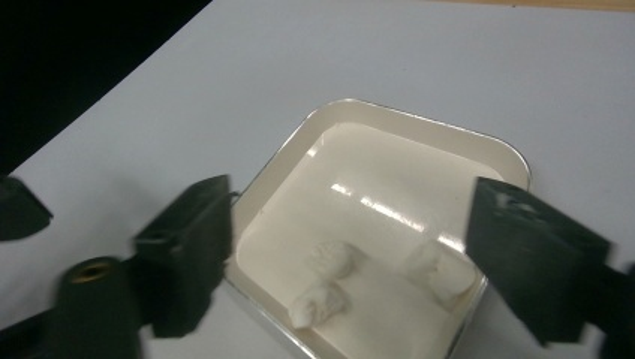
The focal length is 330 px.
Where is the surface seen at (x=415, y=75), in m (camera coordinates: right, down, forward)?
(0.079, -0.083, 0.260)

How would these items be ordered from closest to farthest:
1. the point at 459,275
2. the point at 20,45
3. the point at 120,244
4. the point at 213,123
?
the point at 459,275 < the point at 120,244 < the point at 213,123 < the point at 20,45

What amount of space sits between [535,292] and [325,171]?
0.169m

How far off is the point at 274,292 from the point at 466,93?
0.190m

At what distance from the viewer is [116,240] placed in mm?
265

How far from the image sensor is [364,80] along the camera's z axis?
0.277m

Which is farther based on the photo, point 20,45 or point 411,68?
point 20,45

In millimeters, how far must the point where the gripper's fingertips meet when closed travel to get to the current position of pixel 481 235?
44

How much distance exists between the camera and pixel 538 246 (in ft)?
0.230

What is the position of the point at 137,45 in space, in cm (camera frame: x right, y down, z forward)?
(-28.8, -21.5, 51.8)

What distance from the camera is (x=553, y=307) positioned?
0.222 feet

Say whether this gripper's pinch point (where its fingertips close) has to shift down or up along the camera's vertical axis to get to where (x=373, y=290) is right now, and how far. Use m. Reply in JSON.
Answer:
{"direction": "down", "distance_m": 0.054}

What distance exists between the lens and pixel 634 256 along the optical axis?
149mm

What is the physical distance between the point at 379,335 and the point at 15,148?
1.812ft

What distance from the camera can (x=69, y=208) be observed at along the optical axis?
1.012ft

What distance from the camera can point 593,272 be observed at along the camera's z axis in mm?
62

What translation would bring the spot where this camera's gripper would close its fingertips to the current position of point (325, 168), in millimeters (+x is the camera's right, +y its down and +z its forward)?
(-3, -14, 122)

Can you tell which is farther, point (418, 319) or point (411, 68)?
point (411, 68)

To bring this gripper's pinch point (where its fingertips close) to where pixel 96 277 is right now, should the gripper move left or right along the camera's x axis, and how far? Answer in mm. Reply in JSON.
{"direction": "left", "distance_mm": 49}

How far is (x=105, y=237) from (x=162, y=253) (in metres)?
0.256

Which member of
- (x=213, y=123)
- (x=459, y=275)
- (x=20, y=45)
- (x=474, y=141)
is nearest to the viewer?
(x=459, y=275)

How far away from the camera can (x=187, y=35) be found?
0.444 m

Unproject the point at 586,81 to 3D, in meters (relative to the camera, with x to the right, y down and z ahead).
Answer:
(0.173, -0.063, 0.208)

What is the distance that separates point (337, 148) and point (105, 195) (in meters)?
0.224

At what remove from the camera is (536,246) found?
0.070 metres

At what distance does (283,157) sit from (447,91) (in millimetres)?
130

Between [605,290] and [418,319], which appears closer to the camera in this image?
[605,290]
